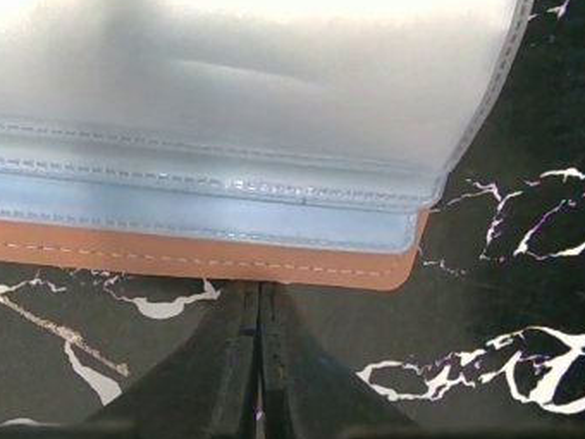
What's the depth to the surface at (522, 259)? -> around 16.1 cm
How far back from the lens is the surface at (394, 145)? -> around 12.1 cm
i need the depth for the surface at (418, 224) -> around 13.8 cm
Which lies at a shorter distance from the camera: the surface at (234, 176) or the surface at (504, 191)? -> the surface at (234, 176)
